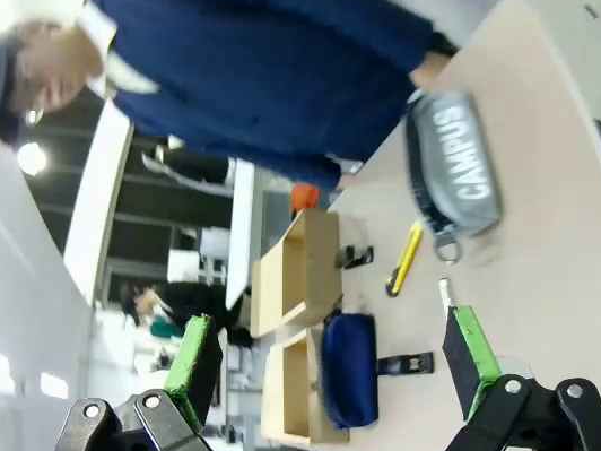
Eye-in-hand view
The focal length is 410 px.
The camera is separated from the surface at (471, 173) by 51 centimeters.
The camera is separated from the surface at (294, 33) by 67 centimeters.
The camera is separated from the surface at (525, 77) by 44 centimeters.
